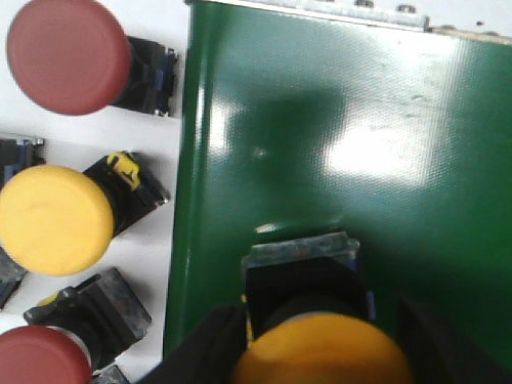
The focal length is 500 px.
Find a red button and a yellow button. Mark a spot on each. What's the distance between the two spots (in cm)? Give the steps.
Red button: at (69, 56), depth ≈ 15.8 cm
Yellow button: at (53, 214), depth ≈ 16.8 cm
Gap in the image plane ≈ 5.0 cm
Depth gap = 16.8 - 15.8 = 1.0 cm
Straight-line distance = √(gap in the image plane² + depth gap²) = √(5.0² + 1.0²) = 5.1 cm
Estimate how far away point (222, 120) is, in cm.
16.8
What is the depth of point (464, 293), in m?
0.18
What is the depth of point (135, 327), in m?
0.23
